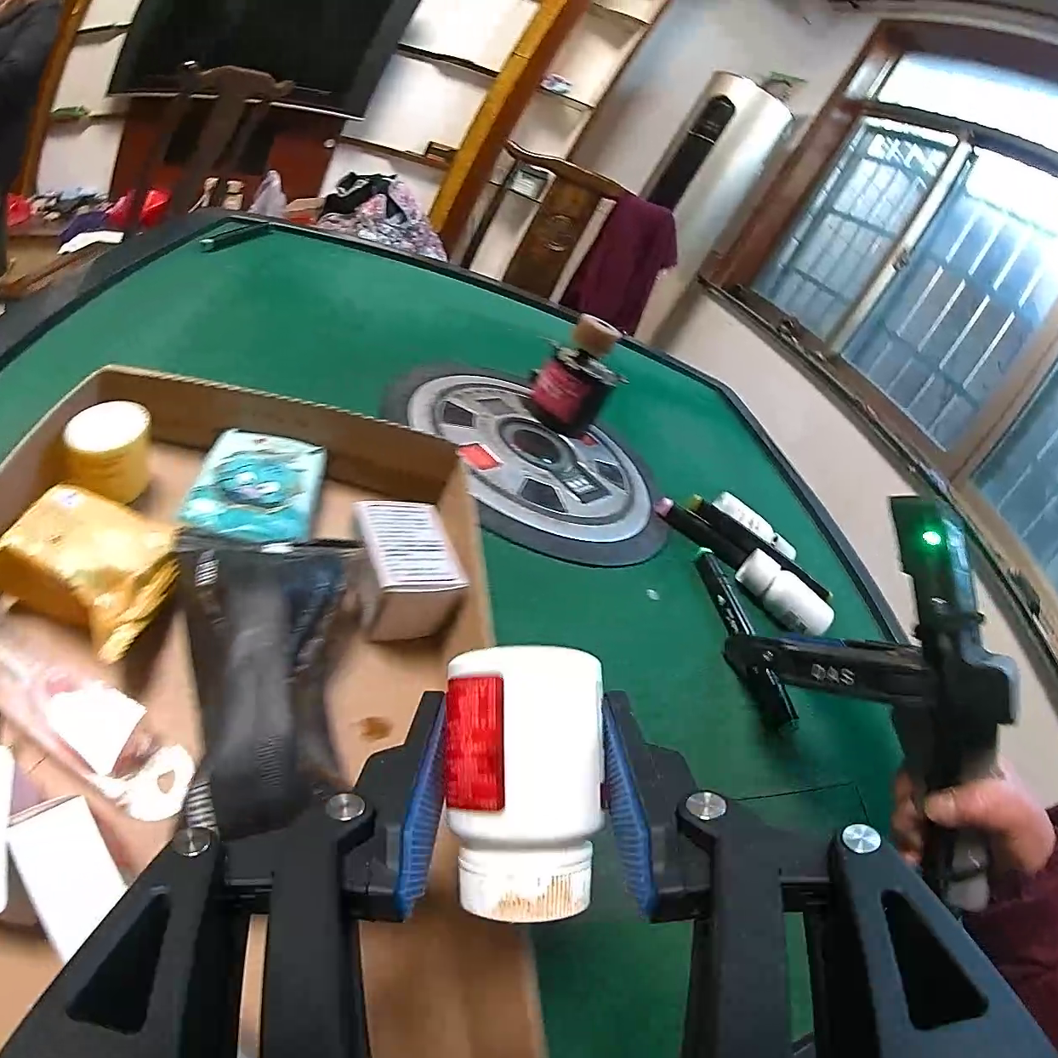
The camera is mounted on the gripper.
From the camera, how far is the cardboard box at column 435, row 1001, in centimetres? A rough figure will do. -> Close to 12 centimetres.
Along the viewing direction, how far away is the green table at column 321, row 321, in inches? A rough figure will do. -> Maybe 15 inches.
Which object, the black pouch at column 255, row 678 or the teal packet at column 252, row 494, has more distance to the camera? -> The teal packet is the farther one.
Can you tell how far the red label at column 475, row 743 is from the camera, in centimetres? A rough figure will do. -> The camera is 10 centimetres from the red label at column 475, row 743.
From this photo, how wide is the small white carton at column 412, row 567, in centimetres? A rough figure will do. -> Approximately 4 centimetres.
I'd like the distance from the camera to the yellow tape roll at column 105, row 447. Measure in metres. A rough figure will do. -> Roughly 0.16 metres from the viewpoint.
